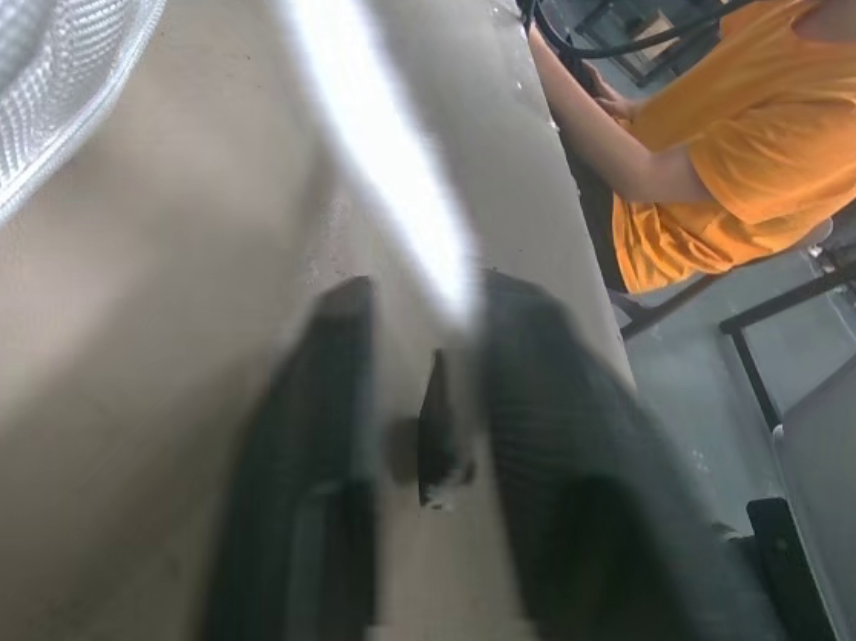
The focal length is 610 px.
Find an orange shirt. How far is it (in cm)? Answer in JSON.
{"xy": [764, 112], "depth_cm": 80.0}
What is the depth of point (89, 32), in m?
0.074
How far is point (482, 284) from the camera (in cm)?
9.1
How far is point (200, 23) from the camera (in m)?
0.126
